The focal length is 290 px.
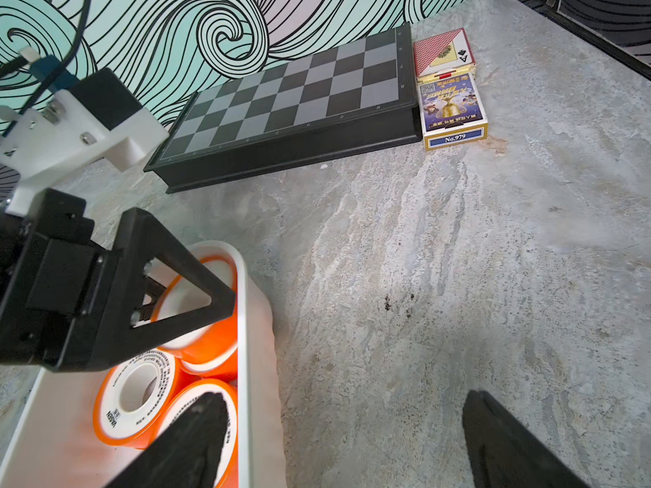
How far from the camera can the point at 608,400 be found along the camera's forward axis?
0.152m

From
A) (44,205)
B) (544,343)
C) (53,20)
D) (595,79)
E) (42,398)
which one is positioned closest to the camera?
(44,205)

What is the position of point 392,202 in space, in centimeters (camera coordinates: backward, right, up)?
(-27.8, 6.6, 3.7)

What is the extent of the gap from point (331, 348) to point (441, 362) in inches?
3.05

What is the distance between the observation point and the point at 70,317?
135 mm

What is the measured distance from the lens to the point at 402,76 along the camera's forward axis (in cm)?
31.7

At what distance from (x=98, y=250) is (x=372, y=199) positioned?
0.216 meters

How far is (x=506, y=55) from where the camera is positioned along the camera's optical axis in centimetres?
34.2

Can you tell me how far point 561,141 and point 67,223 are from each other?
1.166ft

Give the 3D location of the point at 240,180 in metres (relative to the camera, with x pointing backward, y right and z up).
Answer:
(-0.387, -0.110, 0.078)

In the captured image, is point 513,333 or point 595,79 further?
point 595,79

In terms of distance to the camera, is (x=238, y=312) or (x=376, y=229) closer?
(x=238, y=312)

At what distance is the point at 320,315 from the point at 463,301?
0.358 ft

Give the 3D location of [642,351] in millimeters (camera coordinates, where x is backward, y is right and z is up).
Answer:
(-157, 179, -57)

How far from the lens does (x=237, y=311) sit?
20.7 centimetres

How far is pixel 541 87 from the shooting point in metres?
0.294

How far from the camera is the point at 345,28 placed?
18.69 inches

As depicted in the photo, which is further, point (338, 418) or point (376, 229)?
point (376, 229)

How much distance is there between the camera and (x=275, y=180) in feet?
1.188

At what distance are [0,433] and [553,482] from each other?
0.436 metres

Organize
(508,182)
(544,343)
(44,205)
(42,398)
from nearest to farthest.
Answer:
1. (44,205)
2. (544,343)
3. (42,398)
4. (508,182)

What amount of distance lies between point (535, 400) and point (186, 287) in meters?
0.226

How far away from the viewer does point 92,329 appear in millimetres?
136
